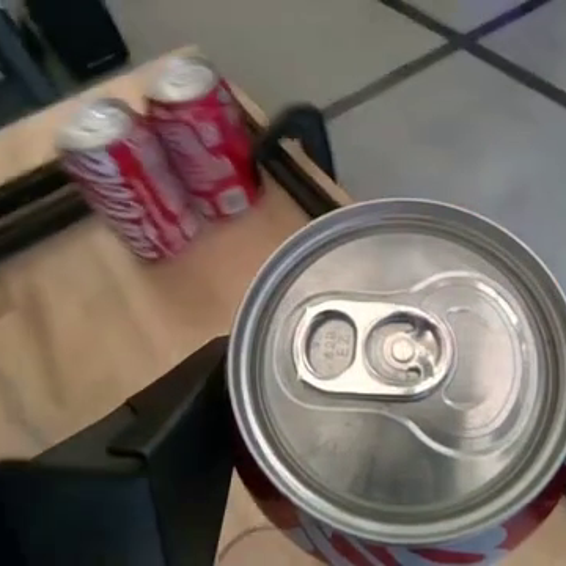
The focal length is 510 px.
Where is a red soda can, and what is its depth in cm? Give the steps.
Location: (194, 112)
Edge pixels: (167, 61), (243, 209)
Size in pixels = sqrt((243 - 167)^2 + (209 - 61)^2) = 166 px
True size: about 12.1 cm
Distance from the camera = focal length * true size / size in pixels = 510 * 12.1 / 166 = 37.2 cm
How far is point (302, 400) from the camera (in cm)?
7.6
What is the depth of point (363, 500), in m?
0.071
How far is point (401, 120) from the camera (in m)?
1.746
